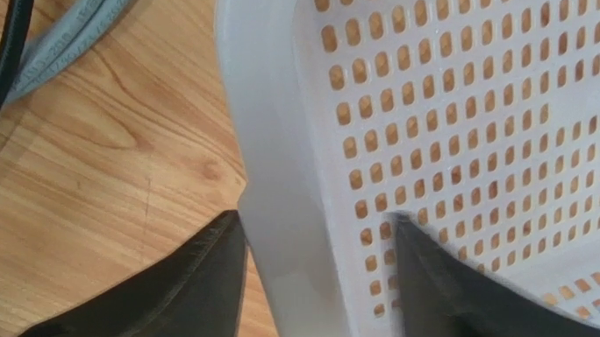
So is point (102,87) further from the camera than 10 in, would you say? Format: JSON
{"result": false}
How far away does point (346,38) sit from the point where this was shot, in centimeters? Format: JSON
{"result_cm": 20.8}
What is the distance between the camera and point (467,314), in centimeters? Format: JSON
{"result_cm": 7.8}
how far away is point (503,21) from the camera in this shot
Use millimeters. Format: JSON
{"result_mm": 227}
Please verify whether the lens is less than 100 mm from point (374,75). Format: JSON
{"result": false}
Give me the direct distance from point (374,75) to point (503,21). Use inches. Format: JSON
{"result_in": 2.3}
